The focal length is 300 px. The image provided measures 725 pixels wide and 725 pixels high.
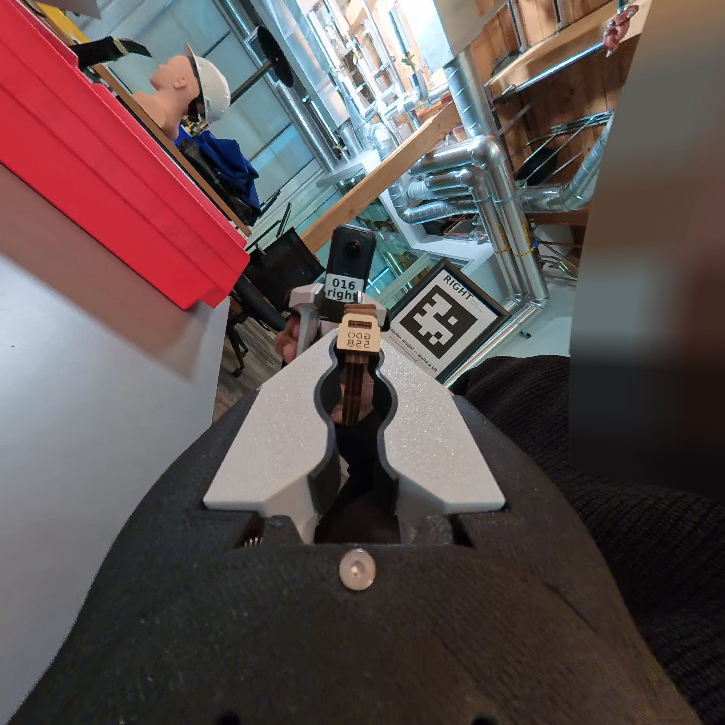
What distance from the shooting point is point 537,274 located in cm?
278.4

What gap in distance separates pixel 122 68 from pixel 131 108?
520.3 centimetres

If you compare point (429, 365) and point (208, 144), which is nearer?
point (429, 365)

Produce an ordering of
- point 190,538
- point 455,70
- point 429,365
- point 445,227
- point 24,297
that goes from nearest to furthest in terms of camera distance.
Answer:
point 190,538
point 24,297
point 429,365
point 455,70
point 445,227

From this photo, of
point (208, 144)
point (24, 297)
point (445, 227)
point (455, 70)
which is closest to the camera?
point (24, 297)

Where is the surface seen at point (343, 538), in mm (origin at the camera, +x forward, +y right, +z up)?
(282, -17, -163)

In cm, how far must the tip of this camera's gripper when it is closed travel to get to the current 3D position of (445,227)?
446.7

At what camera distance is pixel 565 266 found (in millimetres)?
2918

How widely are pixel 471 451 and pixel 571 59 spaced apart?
272.6cm

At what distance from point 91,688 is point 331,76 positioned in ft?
17.287

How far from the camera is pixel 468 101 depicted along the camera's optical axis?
227.2 centimetres

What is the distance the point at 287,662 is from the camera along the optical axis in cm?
4.1

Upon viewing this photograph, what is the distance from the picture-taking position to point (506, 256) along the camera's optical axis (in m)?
2.855

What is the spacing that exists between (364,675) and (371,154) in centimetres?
471.2

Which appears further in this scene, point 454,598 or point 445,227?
point 445,227

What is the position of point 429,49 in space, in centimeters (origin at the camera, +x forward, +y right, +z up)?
(213.6, 47.1, 220.0)

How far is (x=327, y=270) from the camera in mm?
315

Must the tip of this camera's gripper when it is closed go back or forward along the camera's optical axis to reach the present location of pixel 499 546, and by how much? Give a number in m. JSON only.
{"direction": "back", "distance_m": 0.096}

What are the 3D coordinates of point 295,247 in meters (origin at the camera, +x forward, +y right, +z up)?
(2.492, -0.546, 0.945)

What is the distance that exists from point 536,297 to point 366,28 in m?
3.696

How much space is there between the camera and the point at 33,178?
0.273 meters

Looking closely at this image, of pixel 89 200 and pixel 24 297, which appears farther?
pixel 89 200

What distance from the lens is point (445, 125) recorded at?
268.9cm

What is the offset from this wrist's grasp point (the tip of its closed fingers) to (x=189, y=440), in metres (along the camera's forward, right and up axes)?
(0.055, -0.118, -0.068)

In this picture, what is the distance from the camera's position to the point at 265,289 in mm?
2457

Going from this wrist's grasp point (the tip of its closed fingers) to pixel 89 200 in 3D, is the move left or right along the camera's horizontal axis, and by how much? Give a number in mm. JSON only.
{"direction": "left", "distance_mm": 260}

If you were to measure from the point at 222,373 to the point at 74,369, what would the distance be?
2.097 m
